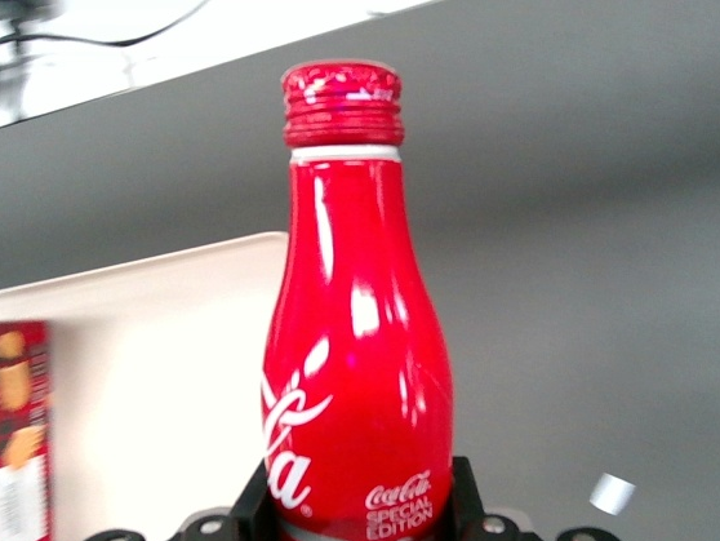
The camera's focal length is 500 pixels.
Direction in the image for moving the red cap at (340, 102) to the coke bottle? Answer up or down.
=> down
Hey, can you tell me if the red cap at (340, 102) is narrower than 29 mm? True or false?
=> true
